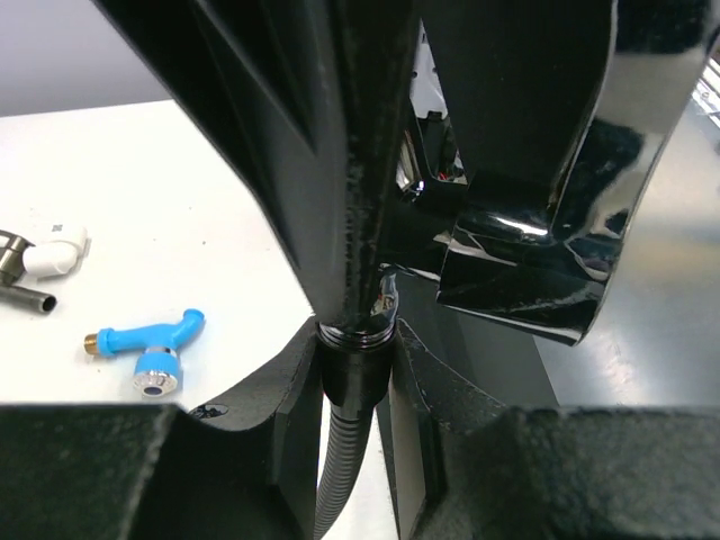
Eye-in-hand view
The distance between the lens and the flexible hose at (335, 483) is 14.0 centimetres.
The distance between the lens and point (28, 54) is 61.5 centimetres.
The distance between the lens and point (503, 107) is 9.5 centimetres.
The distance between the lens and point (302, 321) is 45.5 centimetres.
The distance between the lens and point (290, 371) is 9.7 centimetres.
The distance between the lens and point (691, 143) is 59.7 centimetres.
